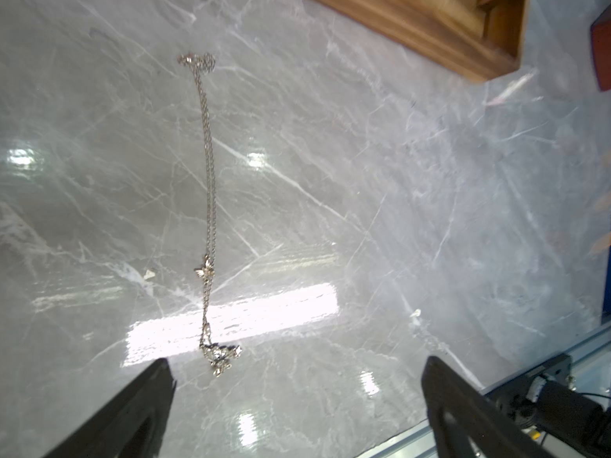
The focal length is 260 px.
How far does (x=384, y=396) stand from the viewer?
0.269 metres

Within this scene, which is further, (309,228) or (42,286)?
(309,228)

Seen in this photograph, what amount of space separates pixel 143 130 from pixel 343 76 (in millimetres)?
150

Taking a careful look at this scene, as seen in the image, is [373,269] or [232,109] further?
[373,269]

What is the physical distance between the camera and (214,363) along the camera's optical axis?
189 millimetres

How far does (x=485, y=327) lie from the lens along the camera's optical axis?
0.335 metres

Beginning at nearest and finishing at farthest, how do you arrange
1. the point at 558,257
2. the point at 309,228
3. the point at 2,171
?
the point at 2,171 → the point at 309,228 → the point at 558,257

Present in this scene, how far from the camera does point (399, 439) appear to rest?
287 mm

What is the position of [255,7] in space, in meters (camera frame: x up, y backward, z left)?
(0.140, -0.173, 0.034)

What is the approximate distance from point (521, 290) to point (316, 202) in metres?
0.333

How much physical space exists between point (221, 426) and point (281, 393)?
0.158 ft

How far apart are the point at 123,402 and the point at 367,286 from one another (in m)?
0.204

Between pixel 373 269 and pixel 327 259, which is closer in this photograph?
pixel 327 259

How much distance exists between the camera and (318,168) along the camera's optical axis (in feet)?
0.681

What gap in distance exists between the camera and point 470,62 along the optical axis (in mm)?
247

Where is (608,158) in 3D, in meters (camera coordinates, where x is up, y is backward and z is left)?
(0.107, -0.435, -0.488)

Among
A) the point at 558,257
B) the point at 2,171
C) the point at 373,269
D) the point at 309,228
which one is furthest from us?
the point at 558,257

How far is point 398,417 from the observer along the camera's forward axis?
28.2cm

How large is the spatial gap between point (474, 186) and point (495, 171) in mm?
40

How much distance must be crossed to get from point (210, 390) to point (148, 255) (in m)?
0.101

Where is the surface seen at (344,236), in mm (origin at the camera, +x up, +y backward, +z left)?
(-6, -226, -32)

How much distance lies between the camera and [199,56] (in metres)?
0.162

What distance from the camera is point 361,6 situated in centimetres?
19.8
